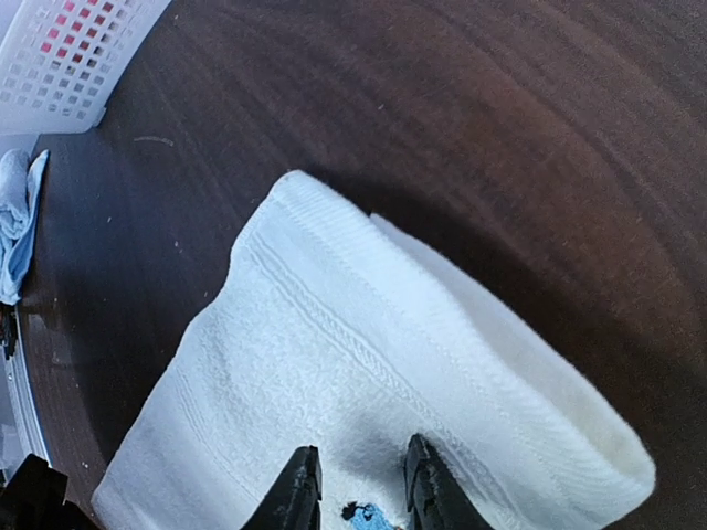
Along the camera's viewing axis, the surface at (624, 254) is 3.2in out.
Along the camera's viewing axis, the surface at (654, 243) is 3.1in out.
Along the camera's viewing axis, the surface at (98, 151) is 9.2in out.
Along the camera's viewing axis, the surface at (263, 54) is 6.1in out.
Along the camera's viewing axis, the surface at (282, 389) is 4.4in out.
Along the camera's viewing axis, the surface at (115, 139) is 8.7in out.
